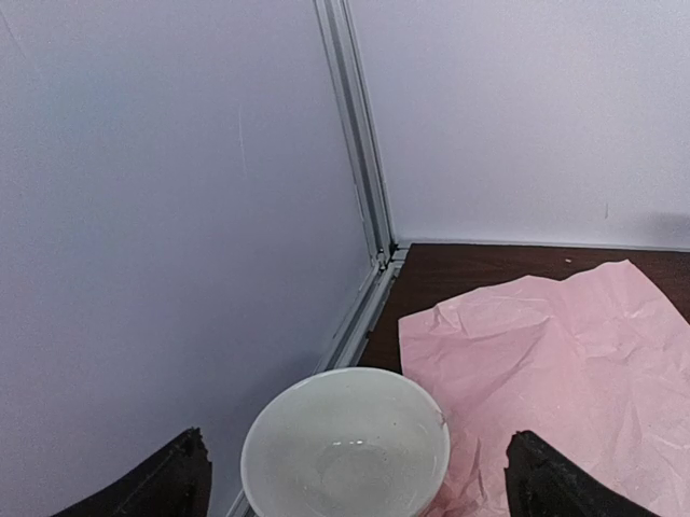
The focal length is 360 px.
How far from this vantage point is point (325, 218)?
0.390 metres

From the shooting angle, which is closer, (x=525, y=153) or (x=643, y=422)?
(x=643, y=422)

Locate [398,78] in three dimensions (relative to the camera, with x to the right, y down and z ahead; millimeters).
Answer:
(53, -230, 393)

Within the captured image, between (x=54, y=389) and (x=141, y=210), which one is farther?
(x=141, y=210)

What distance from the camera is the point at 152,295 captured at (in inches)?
7.46

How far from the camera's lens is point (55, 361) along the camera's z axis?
0.426 feet

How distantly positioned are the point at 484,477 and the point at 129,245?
254 mm

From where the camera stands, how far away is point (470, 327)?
30.6 centimetres

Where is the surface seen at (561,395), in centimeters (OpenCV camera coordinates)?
(15.6, 9.5, 23.2)

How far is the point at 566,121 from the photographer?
0.347 m

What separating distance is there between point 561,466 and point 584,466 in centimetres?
17.3

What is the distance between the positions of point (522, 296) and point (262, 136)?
274 millimetres

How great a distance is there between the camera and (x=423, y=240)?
1.659ft

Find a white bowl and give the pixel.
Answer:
[346,447]

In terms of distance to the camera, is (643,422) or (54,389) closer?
(54,389)

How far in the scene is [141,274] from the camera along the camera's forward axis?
0.181 m

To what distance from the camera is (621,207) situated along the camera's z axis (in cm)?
37.0

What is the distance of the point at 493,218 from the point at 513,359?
0.236 metres
